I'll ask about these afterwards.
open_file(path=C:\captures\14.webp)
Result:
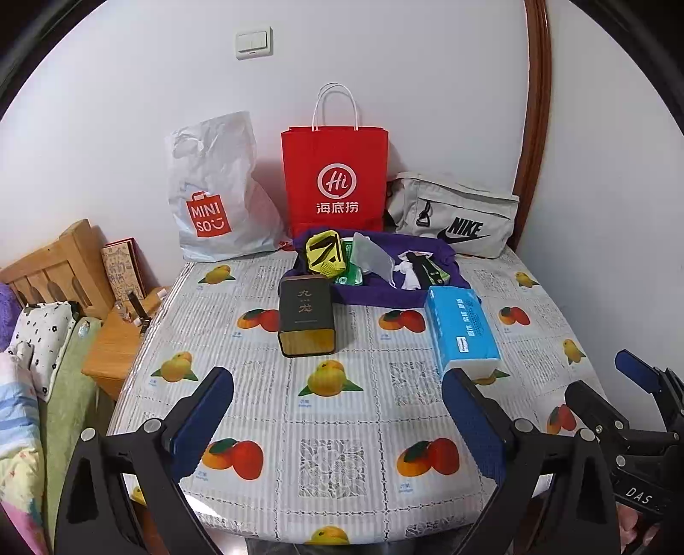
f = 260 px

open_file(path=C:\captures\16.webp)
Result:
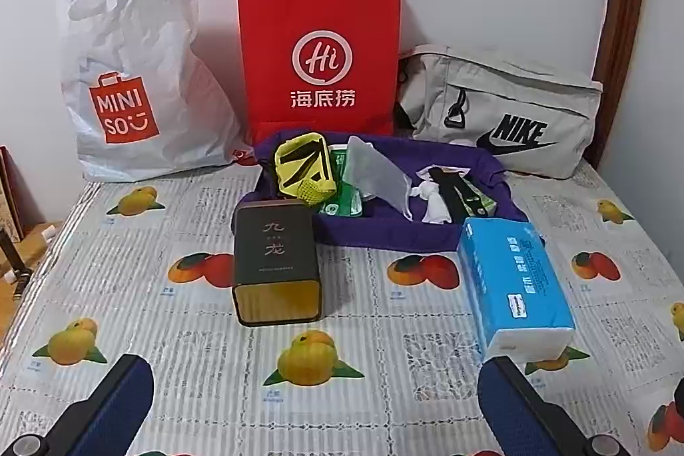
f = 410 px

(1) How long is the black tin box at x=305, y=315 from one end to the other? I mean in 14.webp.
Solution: It measures roughly 13.3 cm.
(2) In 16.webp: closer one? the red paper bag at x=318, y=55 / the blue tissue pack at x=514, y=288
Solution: The blue tissue pack, by the look of it.
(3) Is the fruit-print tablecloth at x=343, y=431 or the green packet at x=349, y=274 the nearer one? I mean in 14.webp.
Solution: I'd say the fruit-print tablecloth.
